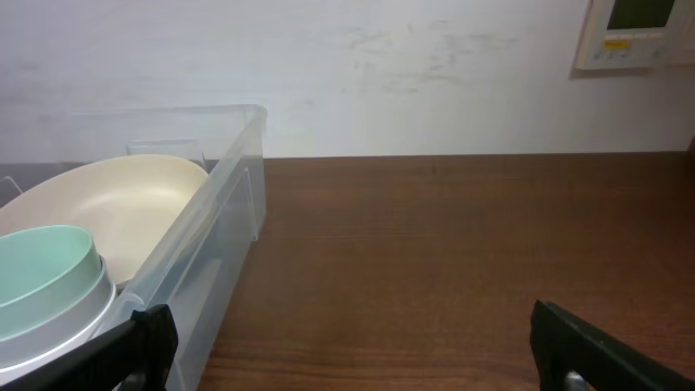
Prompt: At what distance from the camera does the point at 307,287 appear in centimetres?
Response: roughly 34.7 cm

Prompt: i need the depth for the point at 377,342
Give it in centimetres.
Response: roughly 28.7 cm

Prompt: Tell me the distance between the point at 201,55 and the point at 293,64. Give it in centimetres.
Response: roughly 14.7 cm

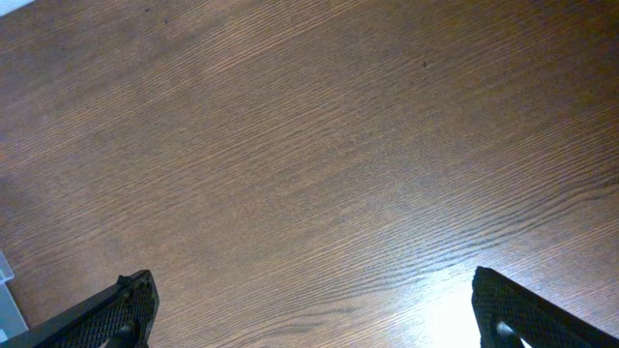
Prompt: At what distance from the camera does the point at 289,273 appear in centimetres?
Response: roughly 31.3 cm

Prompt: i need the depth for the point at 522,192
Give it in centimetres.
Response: roughly 30.6 cm

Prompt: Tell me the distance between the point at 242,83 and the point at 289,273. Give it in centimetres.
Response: roughly 19.6 cm

